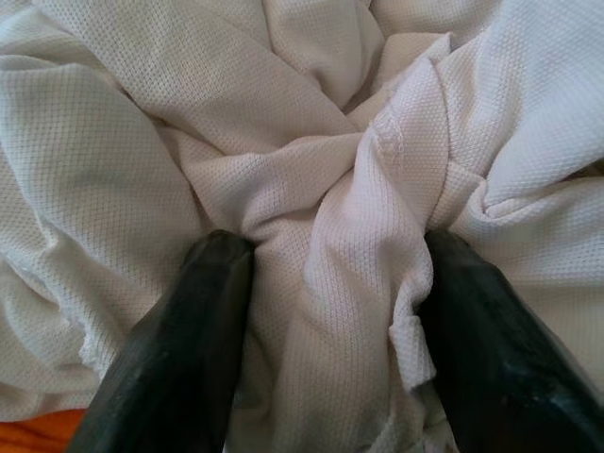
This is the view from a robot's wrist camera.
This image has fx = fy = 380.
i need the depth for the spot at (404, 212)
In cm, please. It's 7.8 cm away.
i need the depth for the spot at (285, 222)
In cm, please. It's 9.0 cm away.
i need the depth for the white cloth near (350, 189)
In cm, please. It's 8.8 cm away.
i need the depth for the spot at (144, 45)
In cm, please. It's 7.8 cm away.
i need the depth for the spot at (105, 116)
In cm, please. It's 7.4 cm away.
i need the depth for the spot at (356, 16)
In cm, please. It's 10.2 cm away.
